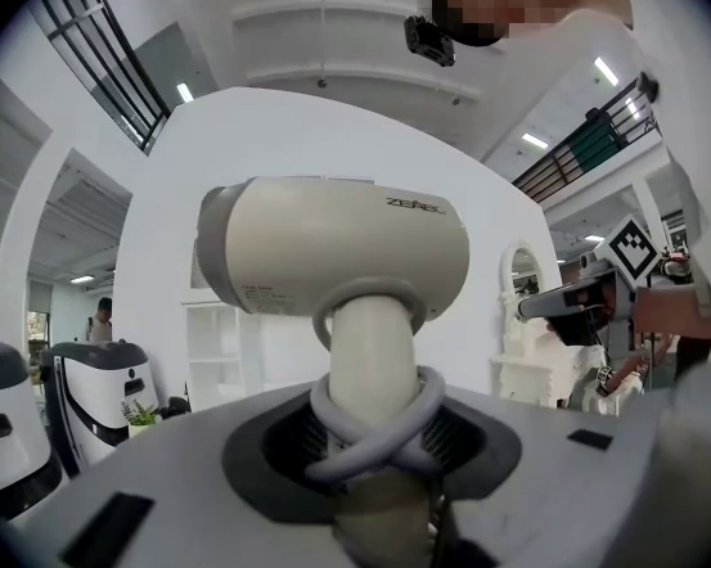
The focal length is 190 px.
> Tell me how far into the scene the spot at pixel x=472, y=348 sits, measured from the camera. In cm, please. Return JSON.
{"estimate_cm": 114.4}
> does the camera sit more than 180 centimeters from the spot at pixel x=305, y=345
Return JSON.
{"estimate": false}
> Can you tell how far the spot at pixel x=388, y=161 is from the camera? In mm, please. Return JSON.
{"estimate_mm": 1342}
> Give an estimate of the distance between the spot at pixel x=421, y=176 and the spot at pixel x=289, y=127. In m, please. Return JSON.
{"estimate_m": 1.145}
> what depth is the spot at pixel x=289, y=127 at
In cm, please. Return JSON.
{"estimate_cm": 132.2}
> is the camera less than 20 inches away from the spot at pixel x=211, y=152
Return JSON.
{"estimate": false}
